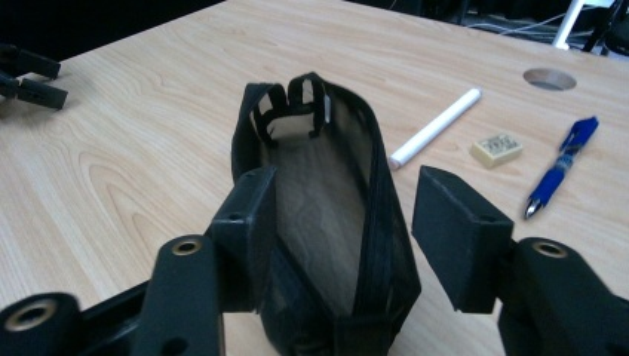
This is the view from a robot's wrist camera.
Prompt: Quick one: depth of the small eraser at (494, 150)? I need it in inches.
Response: Roughly 10.1 in.

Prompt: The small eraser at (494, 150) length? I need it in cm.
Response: Roughly 3.6 cm.

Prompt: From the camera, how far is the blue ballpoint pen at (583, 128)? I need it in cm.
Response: Roughly 27.3 cm.

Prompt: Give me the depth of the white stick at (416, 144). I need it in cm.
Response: Roughly 27.1 cm.

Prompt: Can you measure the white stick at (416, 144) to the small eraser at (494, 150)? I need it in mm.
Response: Roughly 61 mm.

